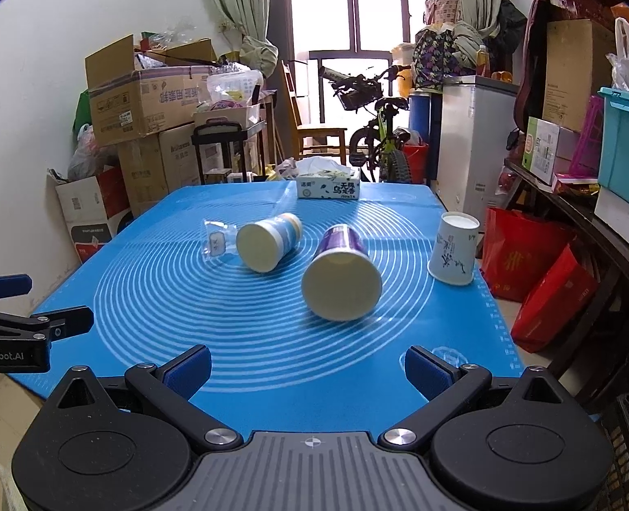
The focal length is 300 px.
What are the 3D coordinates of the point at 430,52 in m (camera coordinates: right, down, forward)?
(0.770, -1.374, 1.603)

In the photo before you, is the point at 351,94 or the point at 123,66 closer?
the point at 123,66

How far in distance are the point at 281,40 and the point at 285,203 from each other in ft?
6.775

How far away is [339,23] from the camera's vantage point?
239.8cm

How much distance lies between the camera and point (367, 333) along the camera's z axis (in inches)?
11.87

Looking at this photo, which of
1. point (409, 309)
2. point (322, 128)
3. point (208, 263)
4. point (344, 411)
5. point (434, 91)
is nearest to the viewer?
point (344, 411)

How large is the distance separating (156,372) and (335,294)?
0.229m

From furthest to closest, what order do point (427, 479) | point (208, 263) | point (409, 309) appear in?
1. point (208, 263)
2. point (409, 309)
3. point (427, 479)

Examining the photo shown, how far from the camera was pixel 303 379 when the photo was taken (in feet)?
0.839

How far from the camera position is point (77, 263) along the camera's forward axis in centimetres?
116.9

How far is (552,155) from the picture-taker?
0.724m

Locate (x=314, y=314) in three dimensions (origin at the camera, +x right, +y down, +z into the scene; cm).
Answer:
(0.0, 6.5, 33.0)

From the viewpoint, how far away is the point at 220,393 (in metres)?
0.241

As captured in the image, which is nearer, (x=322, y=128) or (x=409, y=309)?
(x=409, y=309)

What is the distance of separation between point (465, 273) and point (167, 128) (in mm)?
994

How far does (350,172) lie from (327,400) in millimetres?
494

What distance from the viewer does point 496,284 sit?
3.322ft

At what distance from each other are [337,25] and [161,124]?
254.7 cm

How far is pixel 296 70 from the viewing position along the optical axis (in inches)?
85.38

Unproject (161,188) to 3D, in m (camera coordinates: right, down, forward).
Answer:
(-0.542, -0.247, 0.972)

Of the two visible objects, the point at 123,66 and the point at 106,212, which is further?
the point at 106,212

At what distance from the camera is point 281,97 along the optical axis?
1.886 m

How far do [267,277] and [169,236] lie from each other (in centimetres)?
25.5
